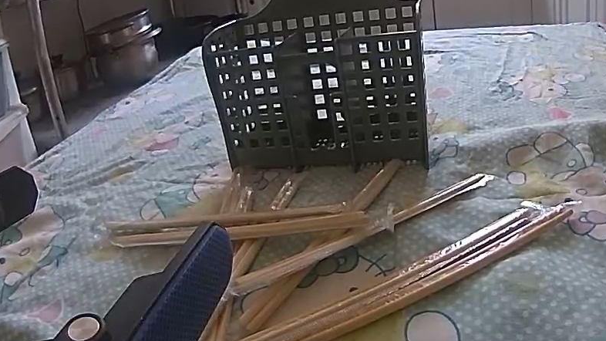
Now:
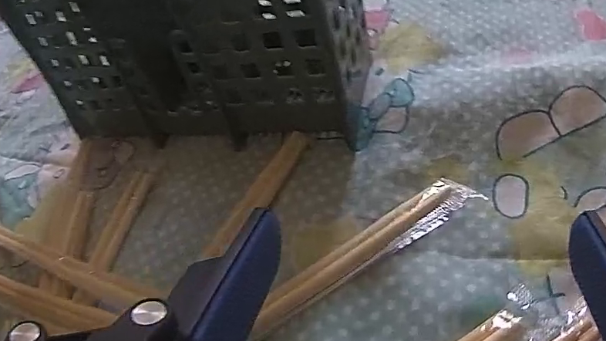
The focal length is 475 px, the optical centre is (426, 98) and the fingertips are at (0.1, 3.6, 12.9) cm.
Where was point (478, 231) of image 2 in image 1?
[501, 190]
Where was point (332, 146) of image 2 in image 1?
[414, 167]
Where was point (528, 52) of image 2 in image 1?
[520, 125]
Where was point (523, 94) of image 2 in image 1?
[518, 138]
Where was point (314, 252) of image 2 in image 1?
[415, 201]
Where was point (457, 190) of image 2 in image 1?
[488, 177]
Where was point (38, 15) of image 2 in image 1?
[226, 77]
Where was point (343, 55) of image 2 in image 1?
[426, 116]
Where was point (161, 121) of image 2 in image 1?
[303, 155]
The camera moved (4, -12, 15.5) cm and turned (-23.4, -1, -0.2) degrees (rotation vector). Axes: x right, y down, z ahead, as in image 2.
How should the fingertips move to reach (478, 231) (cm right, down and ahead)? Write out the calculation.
Match in image 1: (501, 190)
Lens distortion: small
Without the rotation = (501, 190) rotated by (23.4, 1, 0.2) degrees = (510, -7)
Parallax in y = -7 - 231 = -238 px
Pixels from centre = -7 - 98 = -105 px
Depth = (focal length × move down - pixels from centre × move ahead) / parallax = (475 × (-12) - (-105) × 15.5) / (-238) = (-5700 - (-1627.5)) / (-238) = -4072.5 / (-238) = 17.1 cm
Right of the camera ≈ 1.9 cm
Down from the camera ≈ 5.0 cm
Offset = (right, down, depth) - fingertips = (1.9, 5.0, 17.1) - (0.1, 3.6, 12.9) = (1.8, 1.4, 4.2) cm
Between the fingers? no
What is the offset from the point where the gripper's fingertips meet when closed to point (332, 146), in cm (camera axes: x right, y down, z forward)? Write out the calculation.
Match in image 1: (414, 167)
Lens distortion: small
Without the rotation = (414, 167) rotated by (23.4, 1, 0.2) degrees = (422, -31)
Parallax in y = -31 - 146 = -177 px
Pixels from centre = -31 - 98 = -129 px
Depth = (focal length × move down - pixels from centre × move ahead) / parallax = (475 × (-12) - (-129) × 15.5) / (-177) = (-5700 - (-1999.5)) / (-177) = -3700.5 / (-177) = 20.9 cm
Right of the camera = (x - centre x) × depth / focal length = (332 - 426) × 20.9 / 475 = -4.1 cm
Down from the camera = (y - centre y) × depth / focal length = (146 - 98) × 20.9 / 475 = 2.1 cm
Offset = (right, down, depth) - fingertips = (-4.1, 2.1, 20.9) - (0.1, 3.6, 12.9) = (-4.2, -1.5, 8.0) cm
Between the fingers? no
